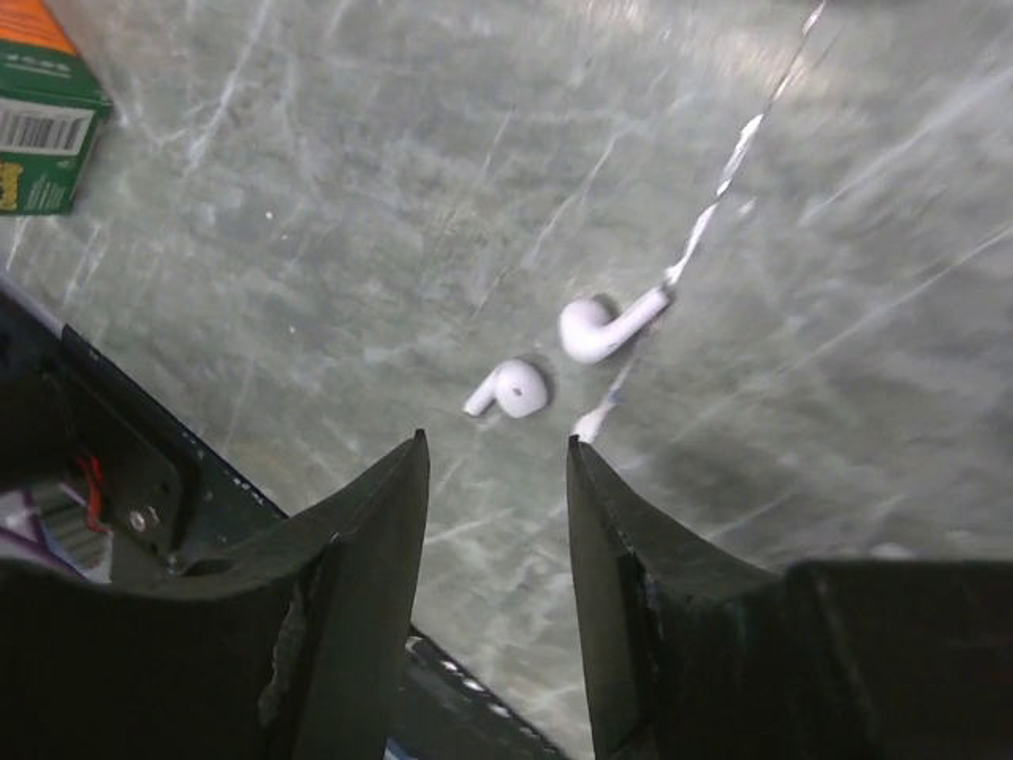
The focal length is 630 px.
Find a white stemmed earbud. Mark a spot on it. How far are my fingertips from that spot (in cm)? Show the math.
Where the fingertips would meet: at (495, 454), depth ≈ 14.9 cm
White stemmed earbud: at (515, 383), depth ≈ 19.1 cm
Forward = object depth - fingertip depth = 19.1 - 14.9 = 4.2 cm
Right of the fingertips ≈ 0.4 cm
Down from the fingertips ≈ -1.6 cm
Distance = √(forward² + right² + down²) = √(4.2² + 0.4² + (-1.6)²) = 4.5 cm
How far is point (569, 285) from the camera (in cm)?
18.6
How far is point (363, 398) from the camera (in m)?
0.236
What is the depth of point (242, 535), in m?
0.289
